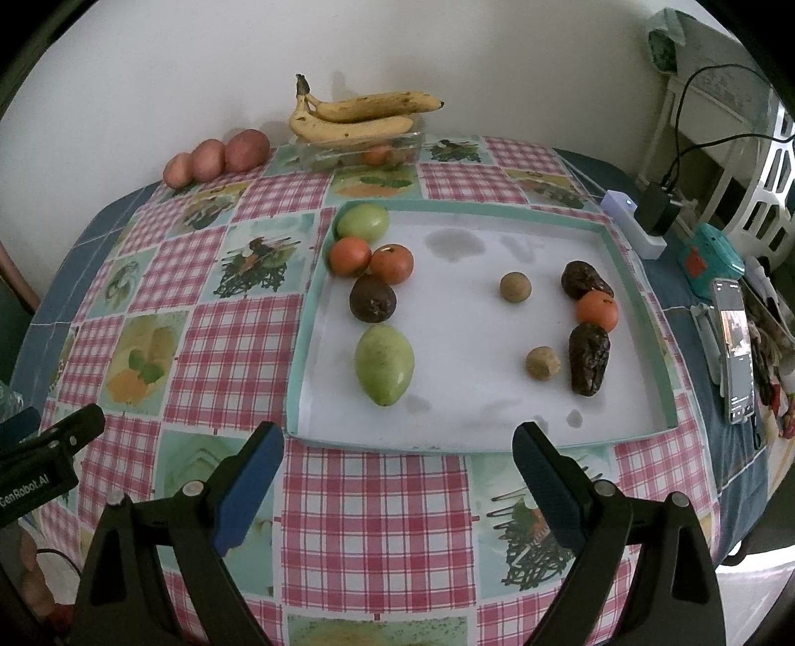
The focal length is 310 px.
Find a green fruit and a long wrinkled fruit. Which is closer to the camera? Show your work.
Green fruit: at (363, 222), depth ~ 26.1 cm
Long wrinkled fruit: at (589, 359), depth ~ 19.3 cm
Compare the depths: 19.3 < 26.1
Closer to the camera: long wrinkled fruit
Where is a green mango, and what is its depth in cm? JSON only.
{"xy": [384, 364], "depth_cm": 18.7}
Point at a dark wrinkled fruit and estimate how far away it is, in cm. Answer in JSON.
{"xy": [582, 280], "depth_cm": 23.3}
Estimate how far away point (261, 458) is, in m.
0.087
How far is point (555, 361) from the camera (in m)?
0.198
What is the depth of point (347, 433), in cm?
20.0
